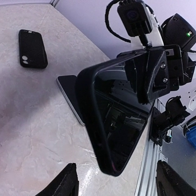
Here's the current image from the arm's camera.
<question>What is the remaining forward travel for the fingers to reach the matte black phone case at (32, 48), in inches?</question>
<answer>11.7 in</answer>
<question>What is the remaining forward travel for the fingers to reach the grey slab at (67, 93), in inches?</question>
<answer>9.9 in</answer>
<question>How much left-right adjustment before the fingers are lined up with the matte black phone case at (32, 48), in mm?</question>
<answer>226 mm to the left</answer>
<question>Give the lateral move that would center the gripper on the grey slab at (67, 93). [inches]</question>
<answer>4.6 in to the left</answer>
